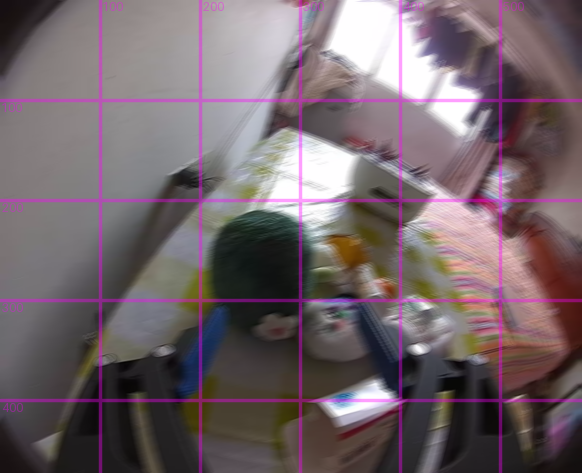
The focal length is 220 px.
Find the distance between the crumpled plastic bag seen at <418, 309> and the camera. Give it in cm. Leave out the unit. 25
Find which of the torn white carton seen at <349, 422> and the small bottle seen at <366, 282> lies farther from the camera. small bottle
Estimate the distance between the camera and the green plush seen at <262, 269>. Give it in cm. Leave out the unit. 16
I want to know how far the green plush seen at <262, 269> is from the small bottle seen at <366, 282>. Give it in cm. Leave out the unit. 13
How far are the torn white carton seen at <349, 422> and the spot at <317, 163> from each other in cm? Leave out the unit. 65
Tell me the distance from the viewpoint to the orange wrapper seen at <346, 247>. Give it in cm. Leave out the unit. 29
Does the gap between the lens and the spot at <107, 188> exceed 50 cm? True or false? false
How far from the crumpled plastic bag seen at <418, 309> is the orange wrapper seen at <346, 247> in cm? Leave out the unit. 13
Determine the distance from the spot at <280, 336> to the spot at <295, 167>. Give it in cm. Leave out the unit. 47
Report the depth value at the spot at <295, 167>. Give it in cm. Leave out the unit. 55
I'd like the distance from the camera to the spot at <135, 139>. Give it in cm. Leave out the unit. 34
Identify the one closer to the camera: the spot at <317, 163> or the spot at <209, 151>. spot at <317, 163>
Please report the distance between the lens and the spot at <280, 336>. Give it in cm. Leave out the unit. 17
